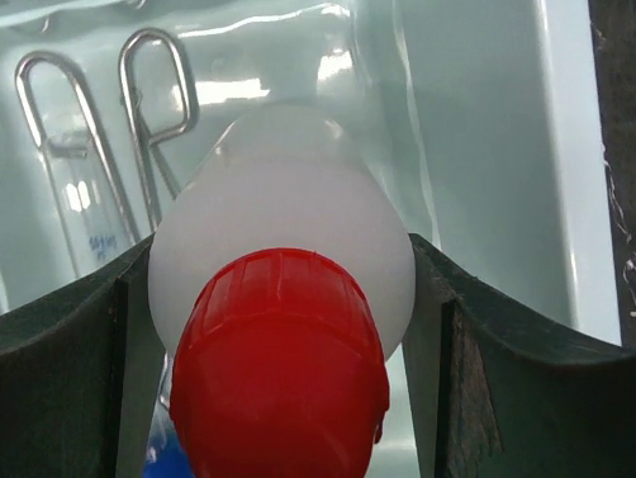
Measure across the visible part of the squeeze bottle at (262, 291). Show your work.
True span ≈ 5.5 cm
Endpoints: (148, 291), (413, 291)
Span in the image = 413 − 148 = 265 px
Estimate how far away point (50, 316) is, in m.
0.087
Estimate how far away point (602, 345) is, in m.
0.072
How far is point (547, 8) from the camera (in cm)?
11.0
